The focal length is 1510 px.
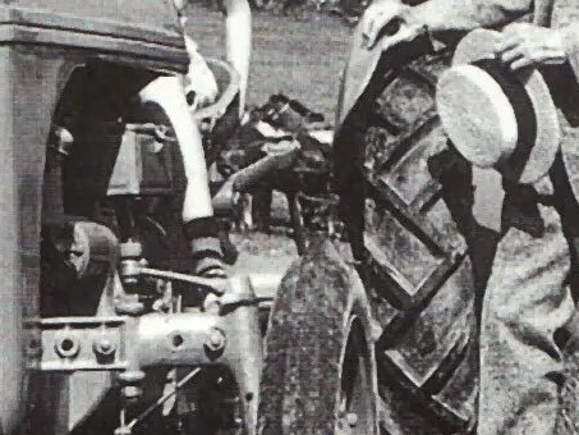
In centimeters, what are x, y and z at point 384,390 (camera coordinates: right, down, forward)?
(21, 40, 355)

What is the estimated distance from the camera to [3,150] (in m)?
2.52

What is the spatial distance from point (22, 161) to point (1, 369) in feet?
1.17

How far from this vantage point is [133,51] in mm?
3118

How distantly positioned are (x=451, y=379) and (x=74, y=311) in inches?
37.6

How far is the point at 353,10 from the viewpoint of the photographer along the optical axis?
12.8 metres

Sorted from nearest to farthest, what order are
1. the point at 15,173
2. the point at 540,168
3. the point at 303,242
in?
the point at 15,173 < the point at 540,168 < the point at 303,242

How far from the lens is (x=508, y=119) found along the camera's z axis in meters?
3.20

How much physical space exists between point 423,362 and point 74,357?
41.7 inches

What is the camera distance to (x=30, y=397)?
8.73 ft

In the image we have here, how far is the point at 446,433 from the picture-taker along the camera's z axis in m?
3.54

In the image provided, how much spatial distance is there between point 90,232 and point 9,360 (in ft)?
1.48

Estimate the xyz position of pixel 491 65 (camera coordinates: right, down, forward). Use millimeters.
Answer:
(439, -332, 3344)

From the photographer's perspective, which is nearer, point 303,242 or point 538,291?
point 538,291

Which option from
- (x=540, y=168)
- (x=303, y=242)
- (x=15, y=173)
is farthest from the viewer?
(x=303, y=242)

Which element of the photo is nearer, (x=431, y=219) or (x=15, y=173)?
(x=15, y=173)

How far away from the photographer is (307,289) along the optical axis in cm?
267

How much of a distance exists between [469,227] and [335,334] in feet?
3.54

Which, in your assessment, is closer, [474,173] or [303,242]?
[474,173]

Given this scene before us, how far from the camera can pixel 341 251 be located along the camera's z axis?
3.52m

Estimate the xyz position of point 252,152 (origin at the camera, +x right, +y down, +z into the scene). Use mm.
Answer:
(-101, -176, 4133)

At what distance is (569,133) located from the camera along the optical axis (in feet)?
10.8

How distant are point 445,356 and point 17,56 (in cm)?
140
